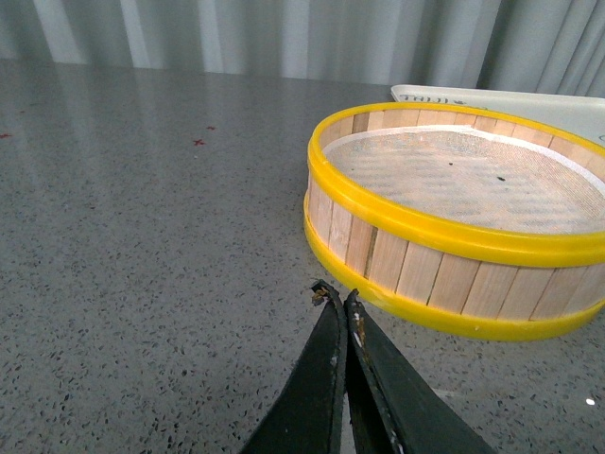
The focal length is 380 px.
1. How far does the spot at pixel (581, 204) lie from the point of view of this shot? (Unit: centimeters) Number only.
27.4
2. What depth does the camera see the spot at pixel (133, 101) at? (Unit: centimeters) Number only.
54.3
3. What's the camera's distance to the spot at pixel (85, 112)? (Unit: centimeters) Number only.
48.8
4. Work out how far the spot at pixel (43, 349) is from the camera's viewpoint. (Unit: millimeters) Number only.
183
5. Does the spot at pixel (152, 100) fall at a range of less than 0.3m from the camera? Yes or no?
No
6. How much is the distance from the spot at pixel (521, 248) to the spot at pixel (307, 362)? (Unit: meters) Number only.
0.137
